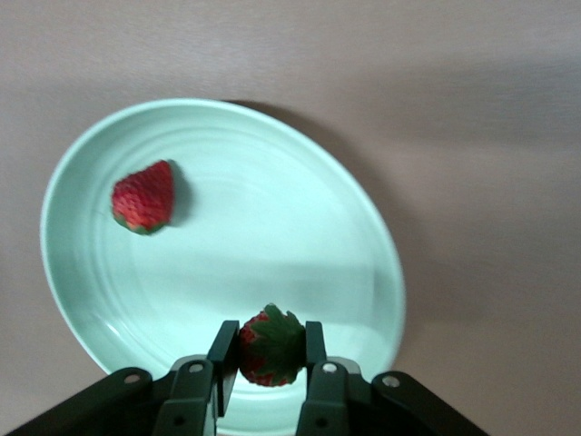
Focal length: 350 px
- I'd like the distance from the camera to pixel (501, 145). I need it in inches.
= 6.4
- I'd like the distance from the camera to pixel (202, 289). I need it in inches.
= 8.5
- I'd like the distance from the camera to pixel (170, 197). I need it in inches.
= 7.4
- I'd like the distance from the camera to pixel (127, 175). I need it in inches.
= 7.1
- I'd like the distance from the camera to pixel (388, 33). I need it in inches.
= 6.1
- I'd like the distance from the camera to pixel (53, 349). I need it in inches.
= 10.7
